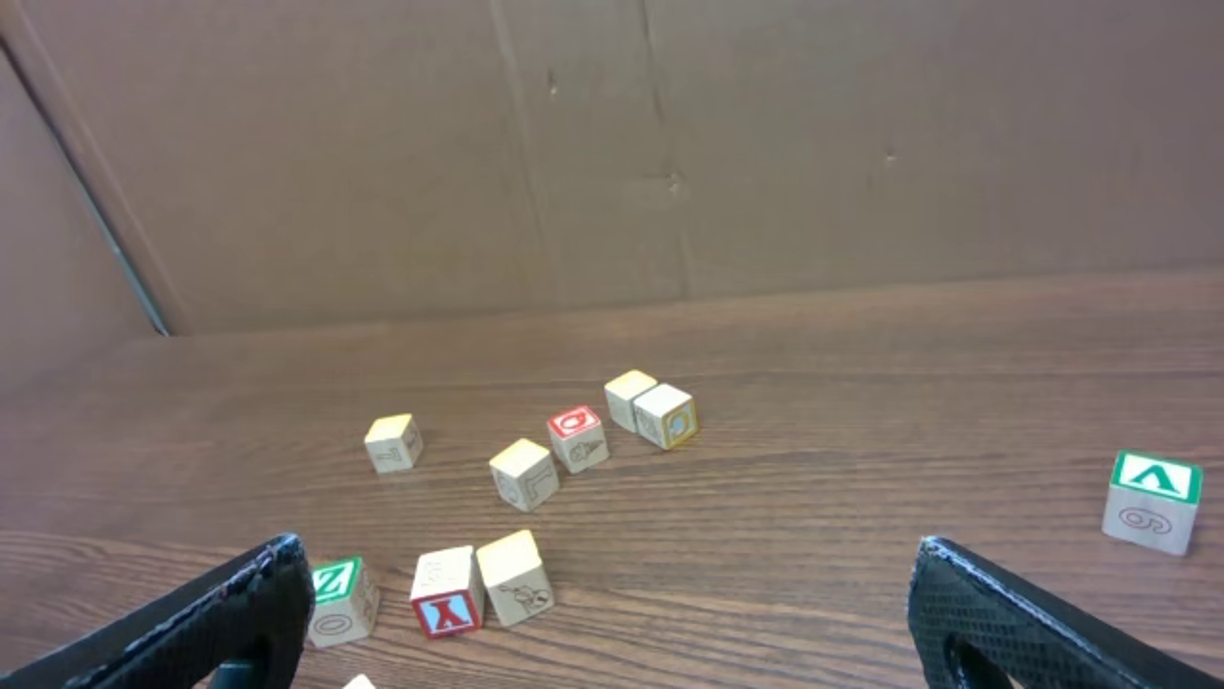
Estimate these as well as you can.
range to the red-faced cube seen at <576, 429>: 16.4 in.
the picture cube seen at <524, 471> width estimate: 1.6 in.
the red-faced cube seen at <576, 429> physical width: 1.4 in.
